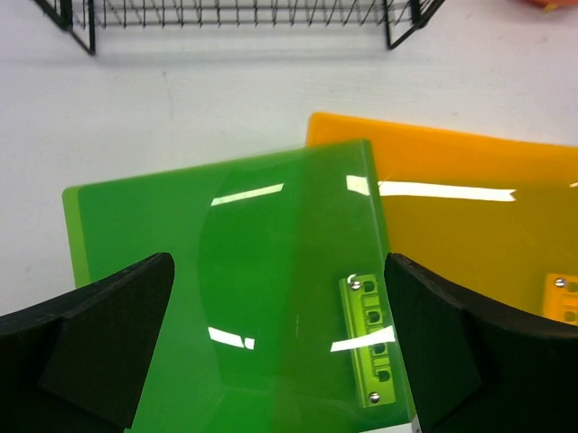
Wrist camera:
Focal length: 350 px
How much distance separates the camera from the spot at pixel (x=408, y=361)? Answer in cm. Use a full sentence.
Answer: The estimated depth of the spot at pixel (x=408, y=361) from the camera is 12.0 cm.
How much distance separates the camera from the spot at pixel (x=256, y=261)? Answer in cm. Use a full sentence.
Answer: The estimated depth of the spot at pixel (x=256, y=261) from the camera is 27.4 cm.
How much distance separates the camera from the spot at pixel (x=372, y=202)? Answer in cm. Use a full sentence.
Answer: The estimated depth of the spot at pixel (x=372, y=202) from the camera is 27.6 cm.
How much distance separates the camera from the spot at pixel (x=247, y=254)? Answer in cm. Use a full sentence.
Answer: The estimated depth of the spot at pixel (x=247, y=254) from the camera is 27.4 cm.
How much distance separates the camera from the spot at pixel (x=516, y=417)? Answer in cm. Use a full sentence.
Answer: The estimated depth of the spot at pixel (x=516, y=417) from the camera is 6.7 cm.
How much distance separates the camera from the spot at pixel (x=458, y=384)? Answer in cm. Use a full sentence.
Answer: The estimated depth of the spot at pixel (x=458, y=384) from the camera is 8.4 cm.
